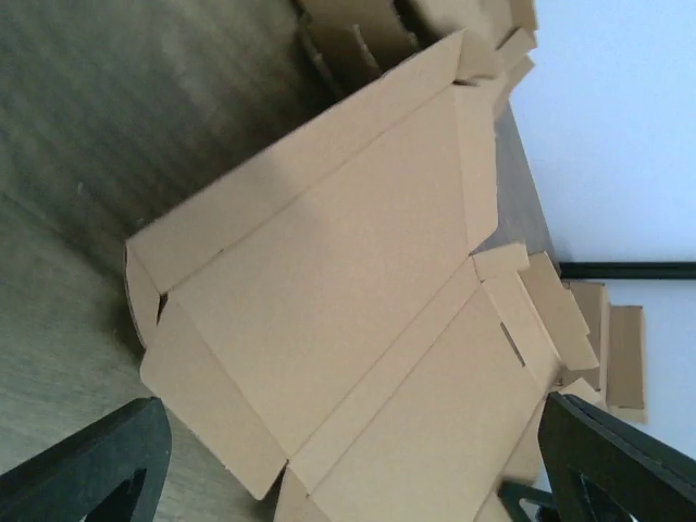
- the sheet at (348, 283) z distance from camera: 23.2 centimetres
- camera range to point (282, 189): 18.4 centimetres
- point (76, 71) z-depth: 15.3 centimetres
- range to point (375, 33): 22.5 centimetres
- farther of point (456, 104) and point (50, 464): point (456, 104)
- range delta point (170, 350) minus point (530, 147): -56.6 centimetres
